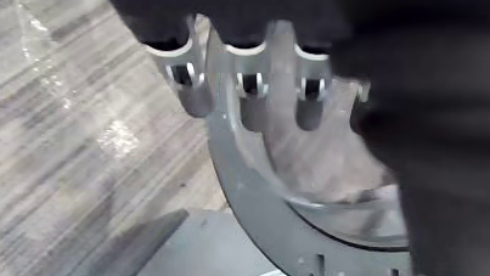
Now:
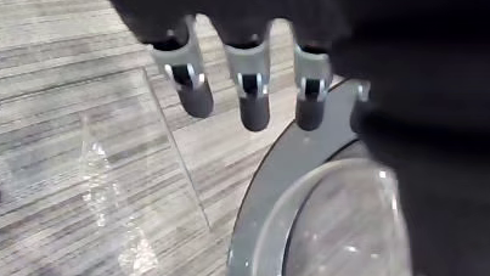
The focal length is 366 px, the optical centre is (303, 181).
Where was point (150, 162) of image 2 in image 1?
[97, 35]
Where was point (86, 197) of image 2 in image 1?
[44, 81]
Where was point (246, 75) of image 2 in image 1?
on the gripper
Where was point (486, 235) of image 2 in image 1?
on the gripper
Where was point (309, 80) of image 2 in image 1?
on the gripper
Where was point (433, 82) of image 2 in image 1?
on the gripper
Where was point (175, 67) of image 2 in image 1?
on the gripper
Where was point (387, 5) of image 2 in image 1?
on the gripper
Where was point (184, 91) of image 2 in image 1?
on the gripper
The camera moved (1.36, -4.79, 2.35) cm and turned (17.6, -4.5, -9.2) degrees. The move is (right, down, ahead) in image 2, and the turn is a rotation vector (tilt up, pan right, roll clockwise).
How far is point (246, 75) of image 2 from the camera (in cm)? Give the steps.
Same point in image 1: it moves with the camera, so can't triangulate
Estimated depth ≈ 13.9 cm
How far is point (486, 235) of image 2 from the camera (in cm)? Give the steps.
Same point in image 1: it moves with the camera, so can't triangulate
Estimated depth ≈ 4.5 cm
